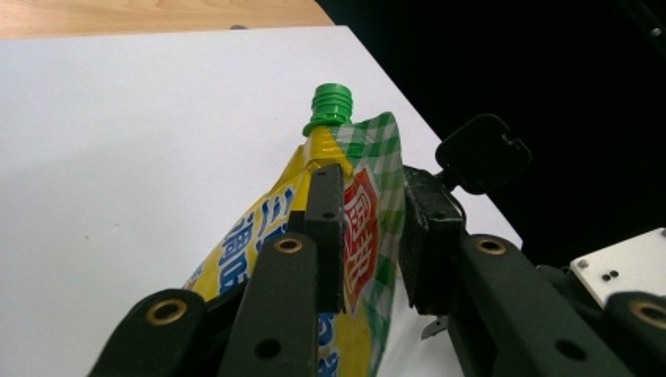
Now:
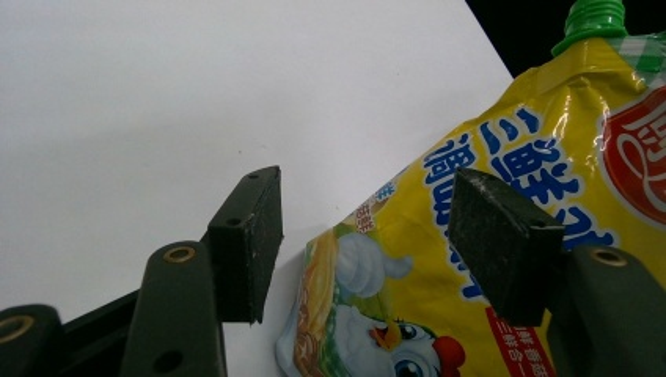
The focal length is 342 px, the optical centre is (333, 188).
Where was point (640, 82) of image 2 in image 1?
[349, 167]
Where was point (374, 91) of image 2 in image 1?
[250, 143]
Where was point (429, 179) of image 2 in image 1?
[221, 261]
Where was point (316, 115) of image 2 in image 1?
[180, 180]
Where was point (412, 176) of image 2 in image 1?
[213, 257]
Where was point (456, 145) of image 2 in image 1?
[245, 223]
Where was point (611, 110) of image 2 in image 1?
hidden
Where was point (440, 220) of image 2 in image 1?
hidden
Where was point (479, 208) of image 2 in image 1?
on the gripper
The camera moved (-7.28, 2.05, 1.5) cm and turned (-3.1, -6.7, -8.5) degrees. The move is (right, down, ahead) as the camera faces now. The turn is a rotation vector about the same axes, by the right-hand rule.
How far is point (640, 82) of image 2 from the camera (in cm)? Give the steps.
In image 1: (349, 167)
Lens distortion: small
Corrected for the turn = (349, 167) rotated by (3.1, 6.7, 8.5) degrees = (394, 154)
Shift in x = 394 - 640 = -246 px
Pixels from centre = 394 - 333 = 61 px
Depth = (focal length * move right - pixels from centre * move ahead) / shift = (342 * (-7.28) - 61 * 1.5) / (-246) = (-2489.76 - 91.5) / (-246) = -2581.26 / (-246) = 10.5 cm
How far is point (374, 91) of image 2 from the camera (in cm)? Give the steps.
In image 1: (250, 143)
Lens distortion: small
Corrected for the turn = (250, 143) rotated by (3.1, 6.7, 8.5) degrees = (299, 116)
Shift in x = 299 - 374 = -75 px
Pixels from centre = 299 - 333 = -34 px
Depth = (focal length * move right - pixels from centre * move ahead) / shift = (342 * (-7.28) - (-34) * 1.5) / (-75) = (-2489.76 - (-51)) / (-75) = -2438.76 / (-75) = 32.5 cm
